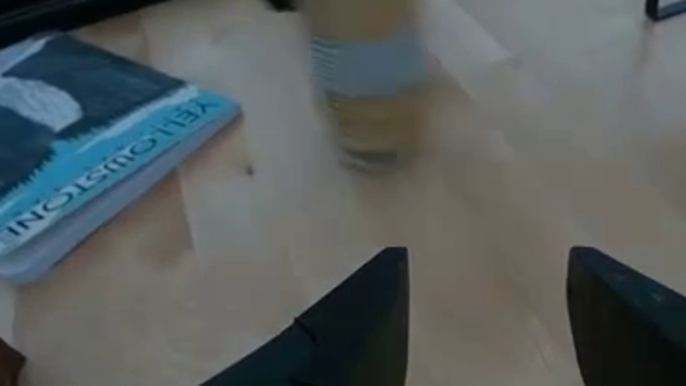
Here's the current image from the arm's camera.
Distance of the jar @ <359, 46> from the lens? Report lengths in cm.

25.9 centimetres

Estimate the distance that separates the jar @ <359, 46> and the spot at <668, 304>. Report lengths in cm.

20.3 centimetres

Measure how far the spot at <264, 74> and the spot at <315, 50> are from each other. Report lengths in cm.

14.3 centimetres

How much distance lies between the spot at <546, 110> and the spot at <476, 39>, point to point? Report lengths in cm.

8.9 centimetres

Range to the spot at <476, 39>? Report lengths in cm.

39.2 centimetres

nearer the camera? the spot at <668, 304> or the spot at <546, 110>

the spot at <668, 304>

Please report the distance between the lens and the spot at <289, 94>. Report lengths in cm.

38.8 centimetres

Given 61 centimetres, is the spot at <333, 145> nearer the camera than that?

yep

